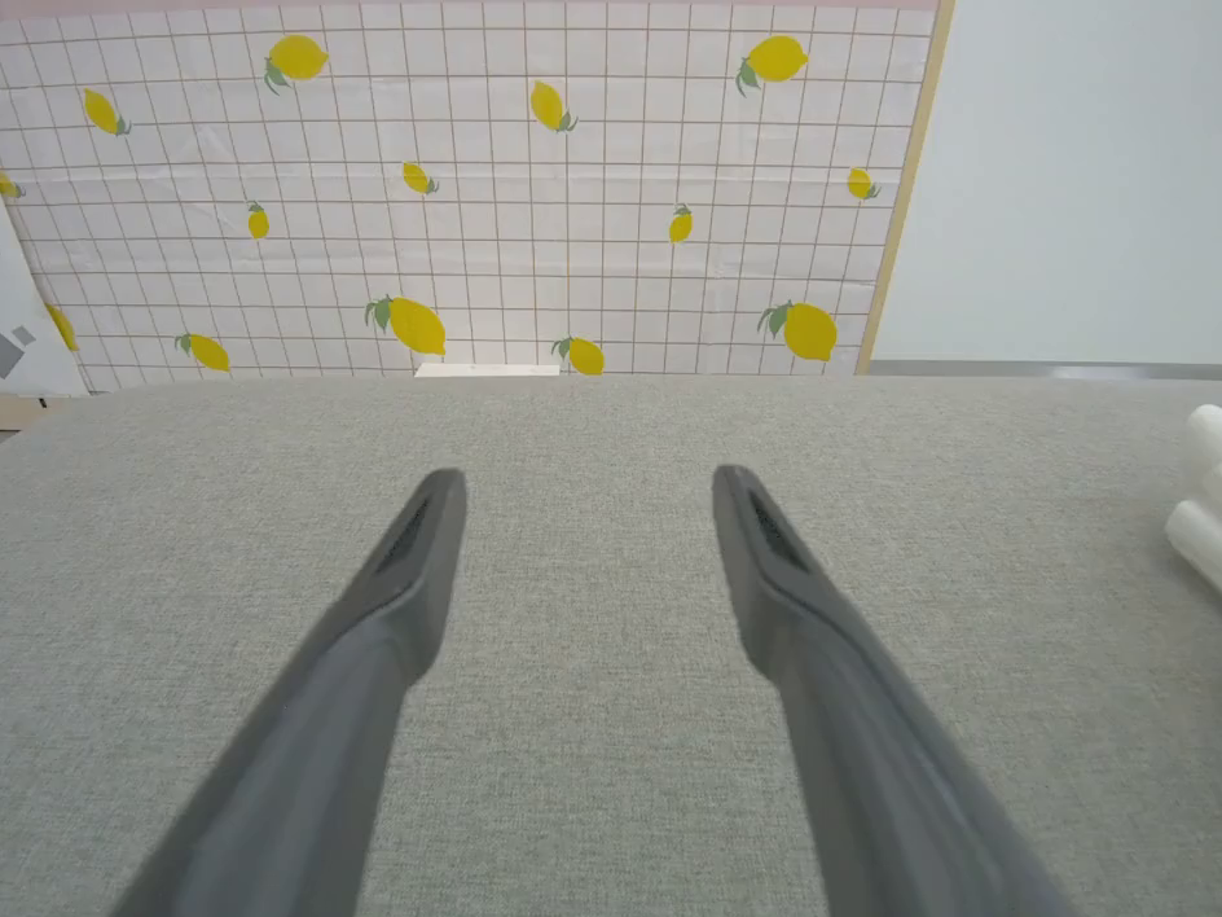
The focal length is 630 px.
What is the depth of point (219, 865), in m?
0.050
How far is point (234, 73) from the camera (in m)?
0.791
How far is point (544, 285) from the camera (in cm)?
92.8
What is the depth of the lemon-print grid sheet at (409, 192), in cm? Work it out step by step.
True span ≈ 125.3 cm
Edge pixels: (7, 202), (900, 181)
Span in the image = √((900 - 7)² + (202 - 181)²) = 893 px
Distance from the camera = focal length · true span / span in the image = 630 · 125.3 / 893 = 88.4 cm
